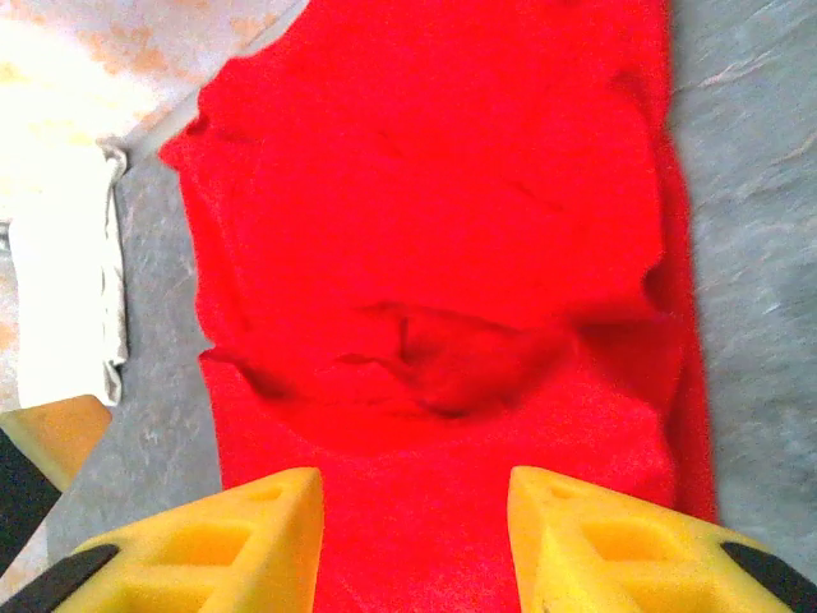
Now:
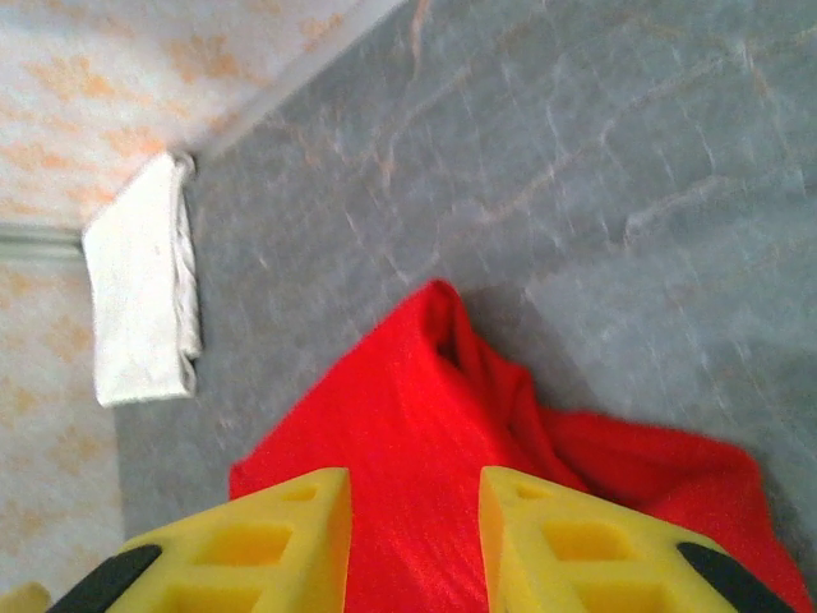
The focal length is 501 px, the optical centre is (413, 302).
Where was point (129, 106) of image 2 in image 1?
[49, 97]
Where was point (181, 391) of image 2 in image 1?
[105, 399]
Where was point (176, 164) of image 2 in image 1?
[108, 160]
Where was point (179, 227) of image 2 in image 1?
[107, 227]
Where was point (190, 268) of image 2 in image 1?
[118, 271]
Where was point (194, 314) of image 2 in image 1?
[120, 319]
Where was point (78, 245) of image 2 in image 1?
[4, 238]
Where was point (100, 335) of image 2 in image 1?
[25, 335]
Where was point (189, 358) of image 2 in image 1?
[114, 365]
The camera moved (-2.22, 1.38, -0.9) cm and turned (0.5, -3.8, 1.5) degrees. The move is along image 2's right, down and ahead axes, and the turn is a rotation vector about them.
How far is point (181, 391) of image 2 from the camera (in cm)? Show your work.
Same point in image 1: (105, 399)
Lens distortion: small
Without the rotation = (105, 399) rotated by (-0.5, 3.8, -1.5) degrees = (151, 407)
Parallax in x = 151 - 181 = -30 px
Pixels from centre = 151 - 413 = -262 px
Depth = (focal length * move right - pixels from centre * move ahead) / parallax = (501 * (-2.22) - (-262) * (-0.9)) / (-30) = (-1112.22 - 235.8) / (-30) = -1348.02 / (-30) = 44.9 cm
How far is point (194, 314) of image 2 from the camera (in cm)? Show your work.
Same point in image 1: (120, 319)
Lens distortion: small
Without the rotation = (120, 319) rotated by (-0.5, 3.8, -1.5) degrees = (163, 330)
Parallax in x = 163 - 194 = -31 px
Pixels from centre = 163 - 413 = -250 px
Depth = (focal length * move right - pixels from centre * move ahead) / parallax = (501 * (-2.22) - (-250) * (-0.9)) / (-31) = (-1112.22 - 225) / (-31) = -1337.22 / (-31) = 43.1 cm
